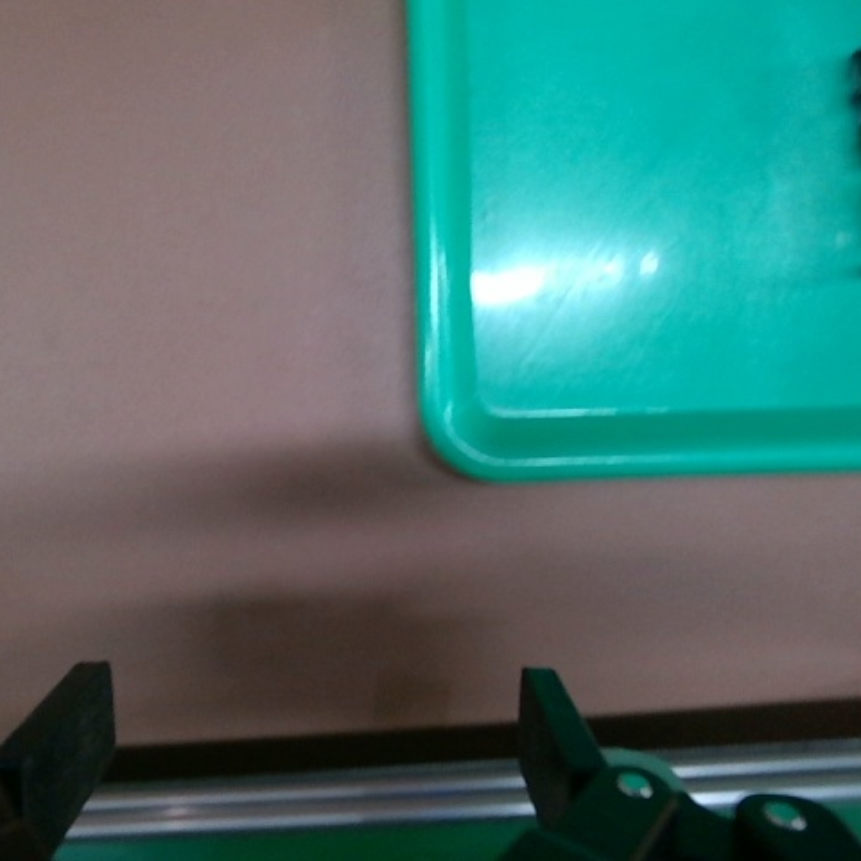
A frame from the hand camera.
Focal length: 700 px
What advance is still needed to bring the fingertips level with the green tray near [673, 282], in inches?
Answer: 3.9 in
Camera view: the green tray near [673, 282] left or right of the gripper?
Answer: right
